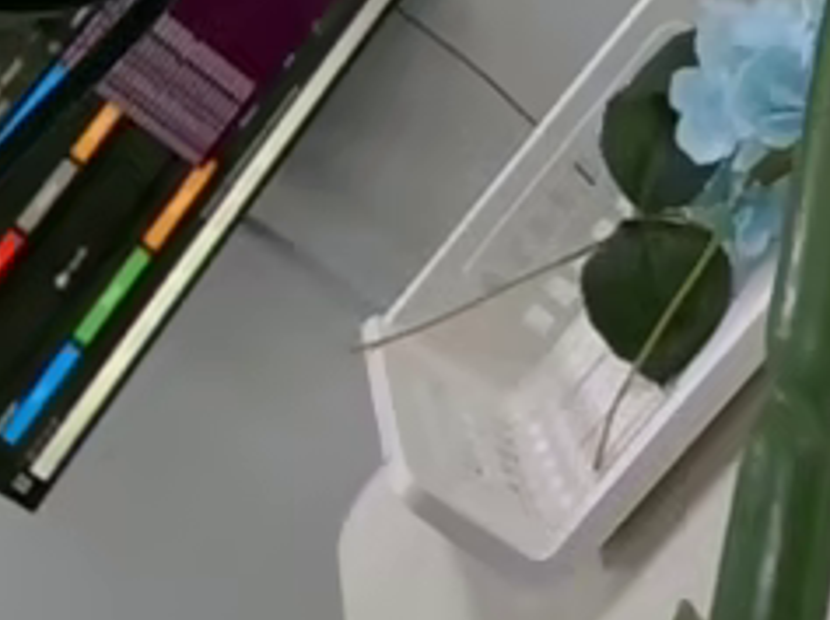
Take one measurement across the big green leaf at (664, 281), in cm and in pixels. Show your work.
Actual size ≈ 8.5 cm
Edge pixels: (610, 344), (706, 233)
Size in pixels = √((706 - 610)² + (344 - 233)²) = 147 px
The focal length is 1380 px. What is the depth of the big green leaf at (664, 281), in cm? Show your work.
Depth = focal length · actual size / size in pixels = 1380 · 8.5 / 147 = 79.8 cm
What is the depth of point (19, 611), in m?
2.595
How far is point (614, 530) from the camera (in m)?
0.772
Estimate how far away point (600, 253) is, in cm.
81.3
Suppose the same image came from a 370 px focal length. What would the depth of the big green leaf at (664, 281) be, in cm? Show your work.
Depth = focal length · actual size / size in pixels = 370 · 8.5 / 147 = 21.4 cm
